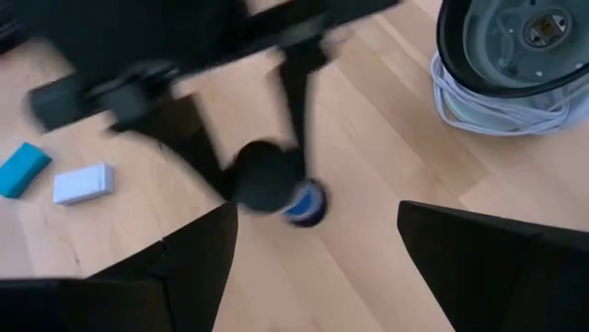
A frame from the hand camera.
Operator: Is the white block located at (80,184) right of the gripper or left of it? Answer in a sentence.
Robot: From the hand's current position, the white block located at (80,184) is to the left.
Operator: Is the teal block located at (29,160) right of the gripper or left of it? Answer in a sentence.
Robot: From the hand's current position, the teal block located at (29,160) is to the left.
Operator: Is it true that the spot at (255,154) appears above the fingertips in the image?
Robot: Yes.
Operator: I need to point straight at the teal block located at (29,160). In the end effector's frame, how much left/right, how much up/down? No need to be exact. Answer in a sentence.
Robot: The in-plane displacement from the gripper axis to the teal block located at (29,160) amounts to 33 centimetres to the left and 7 centimetres down.
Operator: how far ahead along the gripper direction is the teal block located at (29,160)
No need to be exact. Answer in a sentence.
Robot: Only counting the approach direction, the teal block located at (29,160) is forward of the fingertip plane by 24 centimetres.
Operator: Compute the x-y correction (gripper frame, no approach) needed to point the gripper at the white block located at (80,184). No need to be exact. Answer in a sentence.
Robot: To line the gripper up with the white block located at (80,184) in its own frame, it should move 26 centimetres to the left and 9 centimetres down.
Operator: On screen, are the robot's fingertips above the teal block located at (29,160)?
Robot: No.
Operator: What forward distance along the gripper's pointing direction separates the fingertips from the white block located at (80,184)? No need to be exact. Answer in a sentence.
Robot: The along-axis distance from the fingertips to the white block located at (80,184) works out to 22 centimetres.
